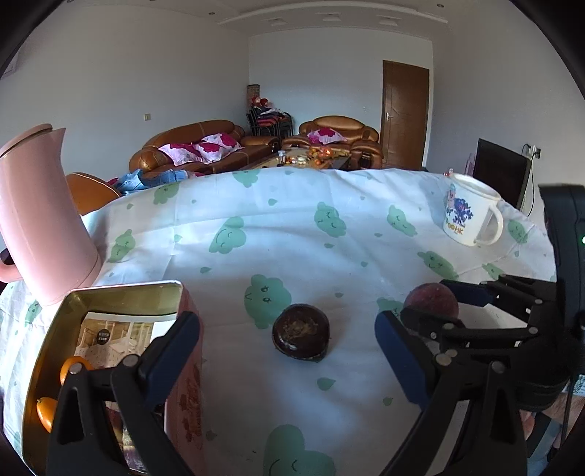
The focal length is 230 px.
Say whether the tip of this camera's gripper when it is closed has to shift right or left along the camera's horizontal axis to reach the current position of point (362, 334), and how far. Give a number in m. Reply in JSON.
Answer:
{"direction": "right", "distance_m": 0.065}

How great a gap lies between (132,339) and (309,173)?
1.082 feet

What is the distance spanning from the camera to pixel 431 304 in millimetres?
141

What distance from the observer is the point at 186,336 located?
0.09 meters

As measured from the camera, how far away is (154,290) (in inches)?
6.50

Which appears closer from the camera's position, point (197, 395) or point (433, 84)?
point (197, 395)

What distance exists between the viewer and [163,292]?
6.59 inches

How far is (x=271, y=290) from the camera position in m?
0.22

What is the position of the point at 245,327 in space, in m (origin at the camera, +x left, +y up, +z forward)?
(0.035, -0.066, 0.182)

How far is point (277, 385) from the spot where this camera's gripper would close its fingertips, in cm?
6.2

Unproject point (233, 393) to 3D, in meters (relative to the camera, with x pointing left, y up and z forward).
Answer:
(0.038, -0.102, 0.133)

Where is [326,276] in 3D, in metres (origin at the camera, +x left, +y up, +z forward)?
(-0.042, -0.028, 0.232)

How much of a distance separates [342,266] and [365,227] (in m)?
0.11

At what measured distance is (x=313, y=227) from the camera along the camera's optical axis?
0.31 m

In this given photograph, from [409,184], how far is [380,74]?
4111 mm

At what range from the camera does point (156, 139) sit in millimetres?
2055

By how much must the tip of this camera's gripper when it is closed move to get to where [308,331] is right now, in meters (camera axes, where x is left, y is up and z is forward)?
(-0.016, -0.023, 0.021)

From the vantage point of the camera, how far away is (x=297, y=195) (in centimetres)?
33.2

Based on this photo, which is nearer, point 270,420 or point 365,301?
point 270,420

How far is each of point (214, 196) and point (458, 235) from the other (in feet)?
1.28

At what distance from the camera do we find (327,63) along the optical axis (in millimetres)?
2955

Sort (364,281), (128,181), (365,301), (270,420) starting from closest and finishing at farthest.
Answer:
1. (270,420)
2. (365,301)
3. (364,281)
4. (128,181)

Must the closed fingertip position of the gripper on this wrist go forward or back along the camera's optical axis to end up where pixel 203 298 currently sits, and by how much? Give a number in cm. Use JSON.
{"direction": "forward", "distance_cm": 7.9}

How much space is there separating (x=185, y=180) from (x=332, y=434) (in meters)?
0.38

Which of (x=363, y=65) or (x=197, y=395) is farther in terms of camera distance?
(x=363, y=65)

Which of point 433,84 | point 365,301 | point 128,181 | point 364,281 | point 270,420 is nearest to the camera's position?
point 270,420

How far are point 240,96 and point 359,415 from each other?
4618mm
